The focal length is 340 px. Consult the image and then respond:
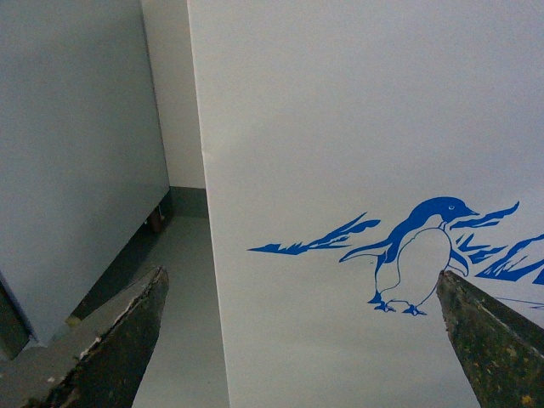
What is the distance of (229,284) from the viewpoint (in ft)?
1.170

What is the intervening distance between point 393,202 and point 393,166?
0.104ft

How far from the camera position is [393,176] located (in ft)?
0.855

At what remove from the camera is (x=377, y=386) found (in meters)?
0.395

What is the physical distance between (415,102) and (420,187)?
0.066 m

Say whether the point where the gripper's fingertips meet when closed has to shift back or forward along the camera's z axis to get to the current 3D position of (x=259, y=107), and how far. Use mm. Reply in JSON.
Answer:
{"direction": "forward", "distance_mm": 150}

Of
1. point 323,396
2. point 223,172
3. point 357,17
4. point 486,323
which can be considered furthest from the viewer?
point 323,396

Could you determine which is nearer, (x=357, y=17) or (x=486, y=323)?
(x=486, y=323)

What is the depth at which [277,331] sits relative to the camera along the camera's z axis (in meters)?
0.379

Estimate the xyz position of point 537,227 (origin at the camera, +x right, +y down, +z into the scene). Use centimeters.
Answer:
(20.7, 1.4, 26.1)

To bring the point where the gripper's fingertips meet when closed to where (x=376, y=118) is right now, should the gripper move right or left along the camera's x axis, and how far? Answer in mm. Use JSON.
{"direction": "right", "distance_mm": 65}

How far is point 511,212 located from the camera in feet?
0.851

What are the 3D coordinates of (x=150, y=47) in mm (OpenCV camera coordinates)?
(-298, -396, 824)

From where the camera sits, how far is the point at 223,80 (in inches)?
9.72

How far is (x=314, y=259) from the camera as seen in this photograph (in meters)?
0.317

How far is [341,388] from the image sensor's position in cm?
40.8

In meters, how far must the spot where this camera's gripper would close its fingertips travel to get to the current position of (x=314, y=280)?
0.236

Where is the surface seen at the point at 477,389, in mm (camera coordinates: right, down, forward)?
(52, 45, 84)

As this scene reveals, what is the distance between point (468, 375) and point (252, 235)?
0.786ft

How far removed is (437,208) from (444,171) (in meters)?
0.032

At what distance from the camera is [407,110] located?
0.235 metres

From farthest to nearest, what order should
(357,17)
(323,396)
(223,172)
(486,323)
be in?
(323,396)
(223,172)
(357,17)
(486,323)

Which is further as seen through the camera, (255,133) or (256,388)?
(256,388)

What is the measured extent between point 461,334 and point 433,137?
0.185m

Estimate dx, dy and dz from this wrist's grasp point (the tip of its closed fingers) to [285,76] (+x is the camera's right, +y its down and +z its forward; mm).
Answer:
(1, -115, 136)

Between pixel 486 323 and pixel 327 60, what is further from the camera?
pixel 327 60

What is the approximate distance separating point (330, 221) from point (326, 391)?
249mm
